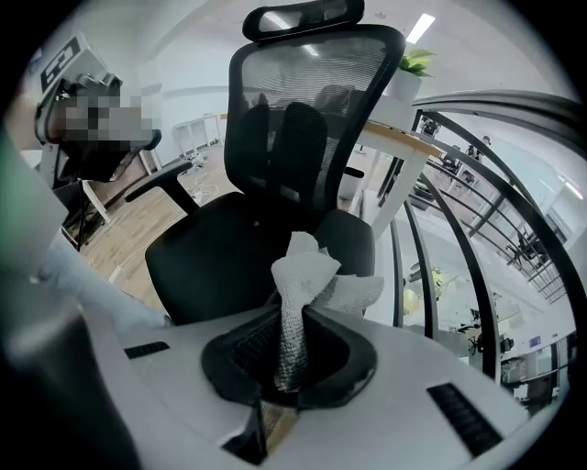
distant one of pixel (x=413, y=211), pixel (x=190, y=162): Pixel (x=413, y=211).
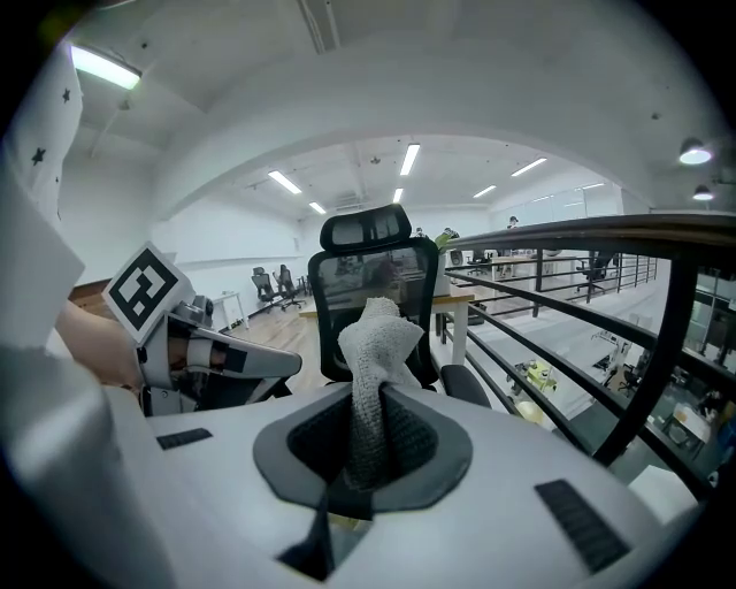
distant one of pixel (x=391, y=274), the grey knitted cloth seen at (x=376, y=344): Pixel (x=391, y=274).
